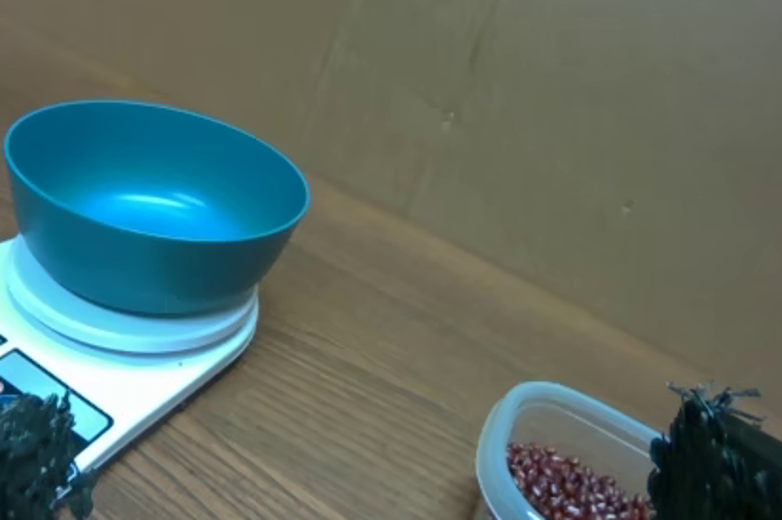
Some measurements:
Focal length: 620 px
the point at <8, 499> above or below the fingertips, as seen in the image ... Below.
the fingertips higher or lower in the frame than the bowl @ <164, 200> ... Lower.
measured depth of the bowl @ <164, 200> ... 42 centimeters.
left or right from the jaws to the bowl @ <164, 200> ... Left.
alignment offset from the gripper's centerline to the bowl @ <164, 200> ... 14 centimeters left / 10 centimeters down.
